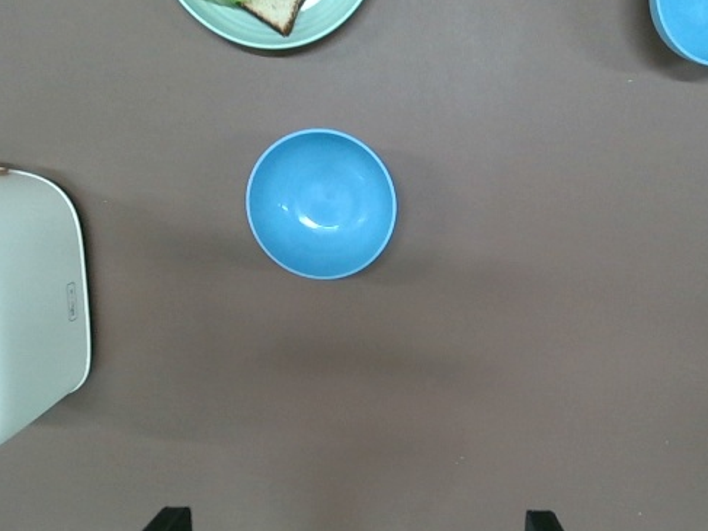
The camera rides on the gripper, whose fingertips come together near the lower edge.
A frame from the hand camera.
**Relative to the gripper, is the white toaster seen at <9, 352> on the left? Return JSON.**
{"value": true}

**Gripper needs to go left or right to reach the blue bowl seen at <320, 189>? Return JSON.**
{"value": "left"}

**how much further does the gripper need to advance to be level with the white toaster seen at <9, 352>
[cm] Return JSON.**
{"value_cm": 29.4}

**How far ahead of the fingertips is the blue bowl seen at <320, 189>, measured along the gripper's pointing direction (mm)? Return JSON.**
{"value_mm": 394}

